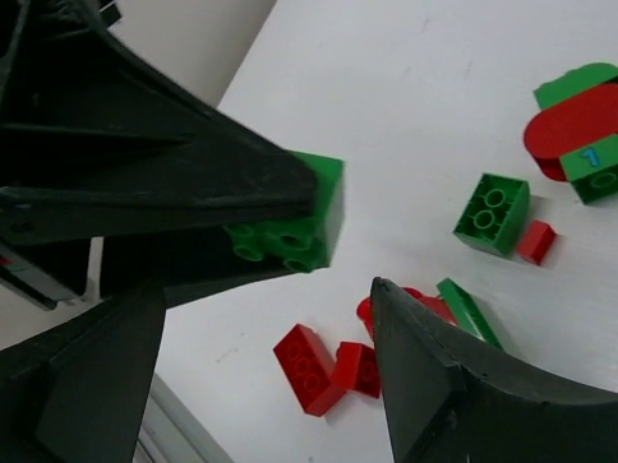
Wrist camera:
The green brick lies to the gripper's right.
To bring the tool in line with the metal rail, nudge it left.
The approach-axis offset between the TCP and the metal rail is 5 cm.
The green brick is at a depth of 32 cm.
